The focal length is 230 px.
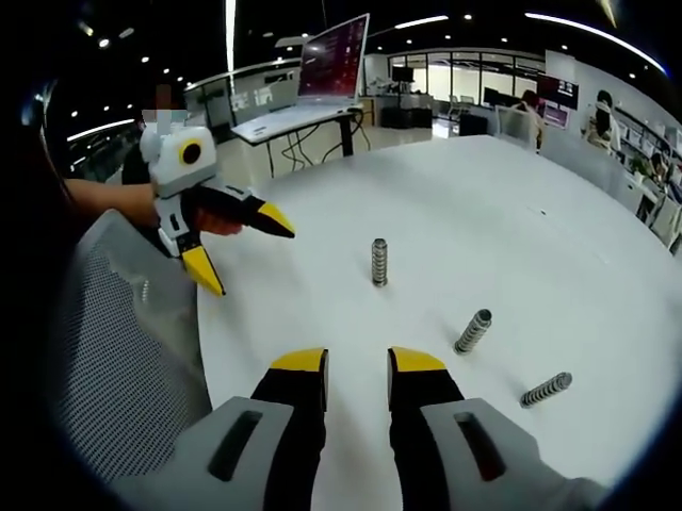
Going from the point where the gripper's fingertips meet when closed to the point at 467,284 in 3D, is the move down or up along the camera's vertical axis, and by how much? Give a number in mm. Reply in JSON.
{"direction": "up", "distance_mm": 22}

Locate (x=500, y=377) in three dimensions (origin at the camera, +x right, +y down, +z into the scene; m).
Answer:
(0.132, 0.113, 0.143)

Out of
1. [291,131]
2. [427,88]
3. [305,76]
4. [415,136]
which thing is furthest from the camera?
[427,88]

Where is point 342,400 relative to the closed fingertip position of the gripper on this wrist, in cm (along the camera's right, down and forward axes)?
(-1.0, 6.0, 2.7)

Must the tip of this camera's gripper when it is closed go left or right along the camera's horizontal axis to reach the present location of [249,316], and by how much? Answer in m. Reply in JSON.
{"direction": "left", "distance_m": 0.115}

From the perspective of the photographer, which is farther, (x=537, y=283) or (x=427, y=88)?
(x=427, y=88)

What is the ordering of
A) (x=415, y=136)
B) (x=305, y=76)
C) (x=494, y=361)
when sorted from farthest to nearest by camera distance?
(x=415, y=136) → (x=305, y=76) → (x=494, y=361)

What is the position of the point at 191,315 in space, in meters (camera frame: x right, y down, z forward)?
(-0.210, 0.087, 0.234)

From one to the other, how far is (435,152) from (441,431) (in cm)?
69.9

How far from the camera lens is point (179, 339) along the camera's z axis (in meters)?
0.207

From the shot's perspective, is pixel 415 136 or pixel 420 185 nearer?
pixel 420 185

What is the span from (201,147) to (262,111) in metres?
5.649

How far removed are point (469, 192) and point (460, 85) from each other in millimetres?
6077

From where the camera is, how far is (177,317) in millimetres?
227

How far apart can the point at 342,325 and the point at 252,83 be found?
5.937 m

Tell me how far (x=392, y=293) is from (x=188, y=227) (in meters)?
0.215

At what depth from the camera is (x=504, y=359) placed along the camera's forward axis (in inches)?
6.08

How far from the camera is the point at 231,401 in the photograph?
0.055 m

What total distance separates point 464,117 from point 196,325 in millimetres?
5005

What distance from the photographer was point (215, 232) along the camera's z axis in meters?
0.242

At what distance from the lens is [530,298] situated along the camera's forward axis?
198mm

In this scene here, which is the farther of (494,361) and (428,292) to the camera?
(428,292)

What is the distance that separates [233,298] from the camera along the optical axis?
0.244 metres

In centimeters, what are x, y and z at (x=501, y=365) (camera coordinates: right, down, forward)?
(13.7, 10.5, 15.1)

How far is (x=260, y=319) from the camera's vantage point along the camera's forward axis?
21.9 centimetres

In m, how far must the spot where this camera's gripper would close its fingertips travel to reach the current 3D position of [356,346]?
0.070

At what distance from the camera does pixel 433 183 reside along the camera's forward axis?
0.431 m
